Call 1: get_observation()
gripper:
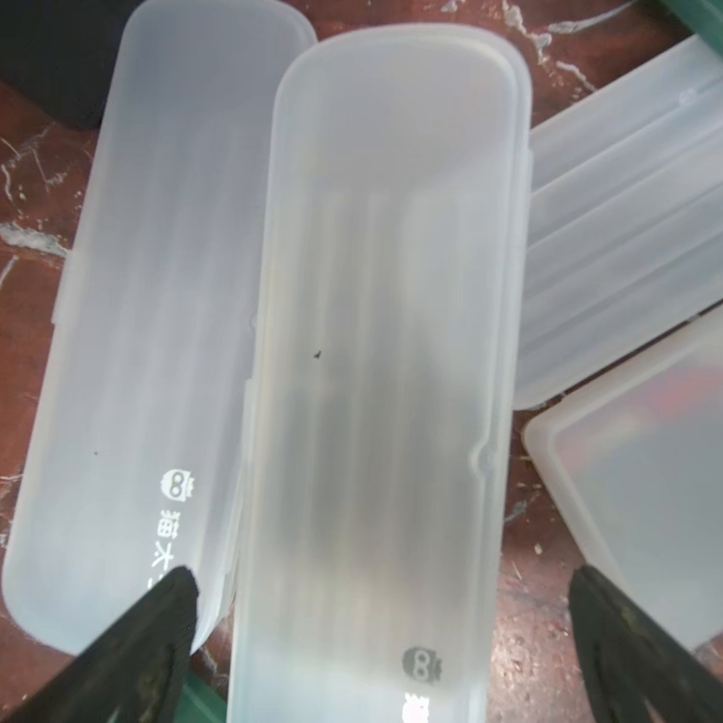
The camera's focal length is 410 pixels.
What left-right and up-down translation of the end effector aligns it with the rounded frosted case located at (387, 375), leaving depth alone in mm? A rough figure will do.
right: 1 millimeter and up: 33 millimeters
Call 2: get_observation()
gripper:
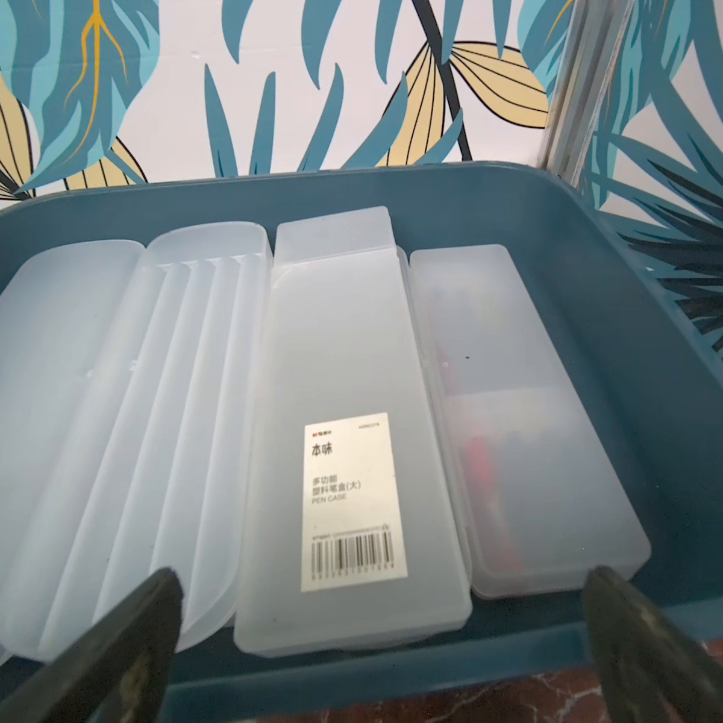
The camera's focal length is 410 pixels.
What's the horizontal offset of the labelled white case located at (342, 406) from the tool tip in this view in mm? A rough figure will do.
left: 16 millimeters
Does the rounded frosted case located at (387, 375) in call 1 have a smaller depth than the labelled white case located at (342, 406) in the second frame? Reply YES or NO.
YES
